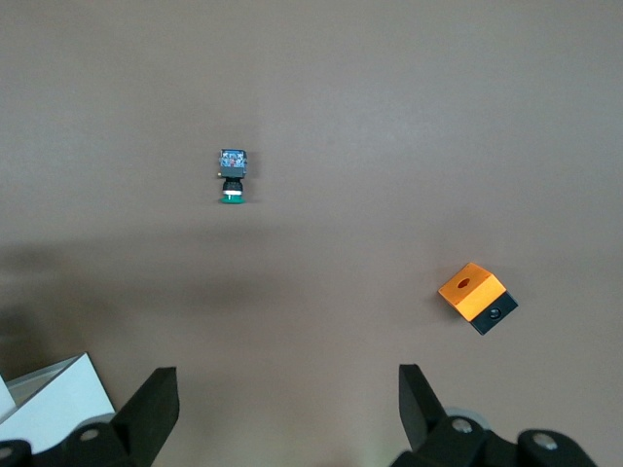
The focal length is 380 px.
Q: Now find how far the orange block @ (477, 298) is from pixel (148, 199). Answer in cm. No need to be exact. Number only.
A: 52
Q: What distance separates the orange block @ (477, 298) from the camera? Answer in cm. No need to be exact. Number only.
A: 55
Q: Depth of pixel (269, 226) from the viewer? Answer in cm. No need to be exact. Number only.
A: 60
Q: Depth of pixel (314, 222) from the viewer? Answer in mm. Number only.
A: 596
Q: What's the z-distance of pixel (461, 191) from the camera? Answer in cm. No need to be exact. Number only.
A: 59
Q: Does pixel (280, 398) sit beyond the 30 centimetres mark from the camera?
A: yes
